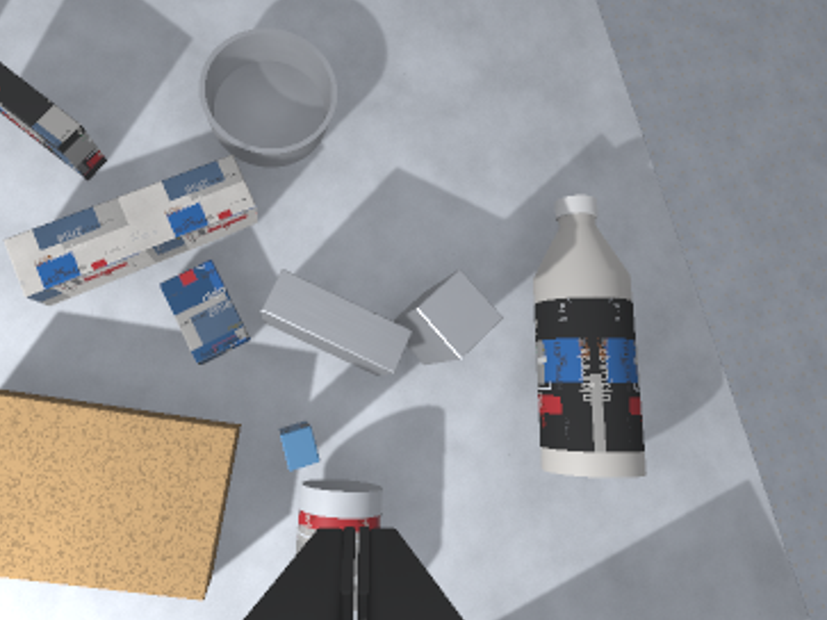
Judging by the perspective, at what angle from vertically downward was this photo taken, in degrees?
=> 15 degrees
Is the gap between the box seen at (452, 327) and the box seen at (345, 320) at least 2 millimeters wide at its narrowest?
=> Yes
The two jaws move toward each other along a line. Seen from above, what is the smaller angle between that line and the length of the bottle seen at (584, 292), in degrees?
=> 89 degrees
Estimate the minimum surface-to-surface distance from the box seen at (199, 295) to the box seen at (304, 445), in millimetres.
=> 64 millimeters
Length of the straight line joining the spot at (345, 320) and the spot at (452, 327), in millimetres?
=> 66 millimeters
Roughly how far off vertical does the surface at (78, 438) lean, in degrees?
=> 90 degrees
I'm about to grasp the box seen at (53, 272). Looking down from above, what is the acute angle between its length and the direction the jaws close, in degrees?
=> 25 degrees
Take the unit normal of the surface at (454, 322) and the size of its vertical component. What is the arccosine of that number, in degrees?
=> 0 degrees
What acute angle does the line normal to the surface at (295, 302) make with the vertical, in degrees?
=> 0 degrees
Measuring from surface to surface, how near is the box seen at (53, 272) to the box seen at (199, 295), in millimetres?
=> 18 millimeters
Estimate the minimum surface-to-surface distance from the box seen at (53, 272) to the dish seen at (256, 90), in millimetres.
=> 9 millimeters
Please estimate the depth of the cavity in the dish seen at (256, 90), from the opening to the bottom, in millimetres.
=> 34 millimeters
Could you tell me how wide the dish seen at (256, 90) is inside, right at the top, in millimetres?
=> 90 millimeters
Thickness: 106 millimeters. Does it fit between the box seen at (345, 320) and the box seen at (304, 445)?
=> No
